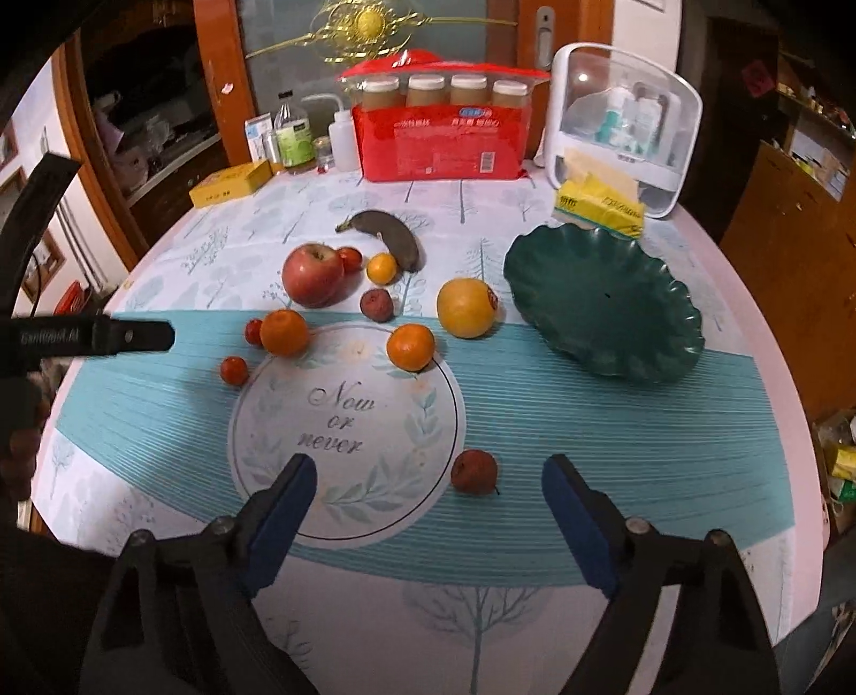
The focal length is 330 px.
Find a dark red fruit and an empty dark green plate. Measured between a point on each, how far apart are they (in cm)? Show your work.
Dark red fruit: pixel (474, 471), depth: about 20.1 cm
Empty dark green plate: pixel (605, 305), depth: about 30.6 cm
Difference across the image: about 20.6 cm
Depth difference = 30.6 - 20.1 = 10.5 cm
Total distance = sqrt(difference across the image^2 + depth difference^2) = sqrt(20.6^2 + 10.5^2) = 23.1 cm
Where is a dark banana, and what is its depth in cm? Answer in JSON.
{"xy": [394, 239], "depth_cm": 34.7}
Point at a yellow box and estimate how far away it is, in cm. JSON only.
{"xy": [230, 183], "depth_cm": 50.7}
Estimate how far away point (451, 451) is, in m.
0.234
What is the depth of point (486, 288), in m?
0.269
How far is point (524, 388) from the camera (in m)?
0.262
